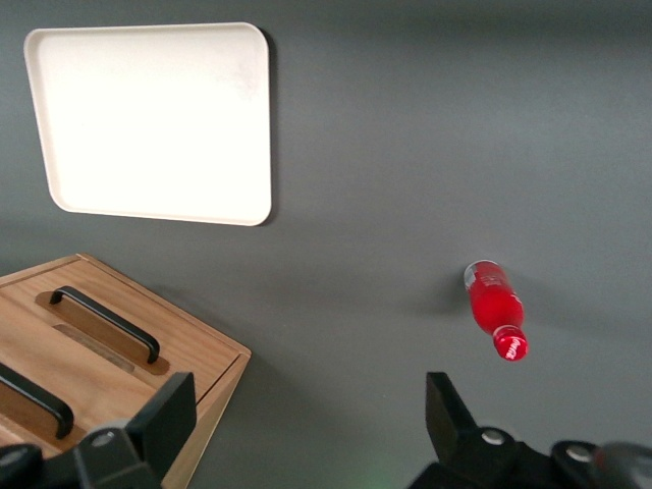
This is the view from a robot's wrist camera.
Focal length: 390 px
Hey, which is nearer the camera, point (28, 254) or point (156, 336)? Point (156, 336)
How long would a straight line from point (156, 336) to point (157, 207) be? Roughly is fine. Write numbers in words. Eight inches
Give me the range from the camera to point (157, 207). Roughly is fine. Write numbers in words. Twenty-four inches
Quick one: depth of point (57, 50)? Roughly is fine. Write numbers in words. Twenty-three inches
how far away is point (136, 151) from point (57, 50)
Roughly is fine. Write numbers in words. Seven inches
